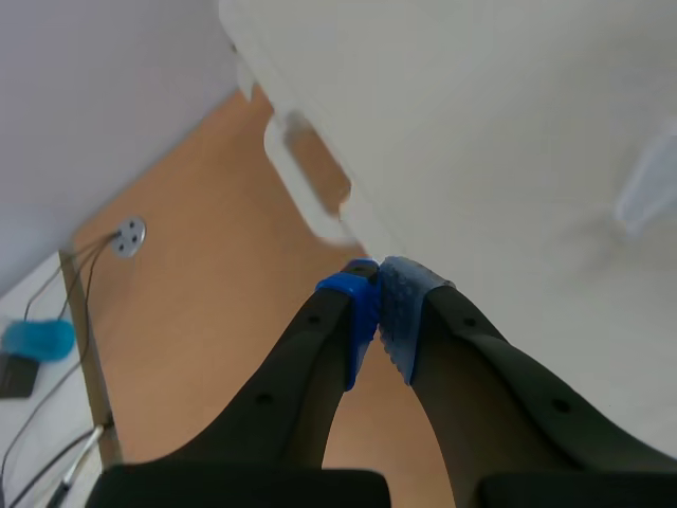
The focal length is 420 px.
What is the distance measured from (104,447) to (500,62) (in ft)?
2.117

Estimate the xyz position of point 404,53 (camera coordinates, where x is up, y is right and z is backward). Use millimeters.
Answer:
(154, 46, -303)

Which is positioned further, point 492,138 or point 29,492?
point 29,492

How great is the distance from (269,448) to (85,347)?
701 millimetres

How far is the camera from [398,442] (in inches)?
17.30

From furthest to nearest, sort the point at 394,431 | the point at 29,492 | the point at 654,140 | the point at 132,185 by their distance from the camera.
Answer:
the point at 132,185, the point at 29,492, the point at 394,431, the point at 654,140

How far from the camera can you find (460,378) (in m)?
0.086

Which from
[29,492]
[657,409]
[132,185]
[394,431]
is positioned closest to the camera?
[657,409]

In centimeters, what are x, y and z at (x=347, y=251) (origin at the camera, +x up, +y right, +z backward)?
(1.5, 0.7, -52.5)

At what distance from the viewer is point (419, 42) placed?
0.301 meters

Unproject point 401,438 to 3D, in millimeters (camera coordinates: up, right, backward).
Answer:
(-186, 63, -439)

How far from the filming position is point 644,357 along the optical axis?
0.195 meters

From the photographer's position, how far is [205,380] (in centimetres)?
54.0

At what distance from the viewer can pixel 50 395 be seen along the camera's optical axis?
2.040 ft

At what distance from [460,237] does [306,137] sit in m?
0.151

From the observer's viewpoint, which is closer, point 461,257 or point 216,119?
point 461,257

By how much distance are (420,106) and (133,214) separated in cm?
57.2

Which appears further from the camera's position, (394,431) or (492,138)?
(394,431)

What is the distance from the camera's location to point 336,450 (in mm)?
461

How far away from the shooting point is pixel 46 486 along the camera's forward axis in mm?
572

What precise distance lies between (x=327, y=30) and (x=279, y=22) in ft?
0.173

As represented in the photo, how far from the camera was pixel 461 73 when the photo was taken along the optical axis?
28.0 centimetres

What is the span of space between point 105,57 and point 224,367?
0.448 metres
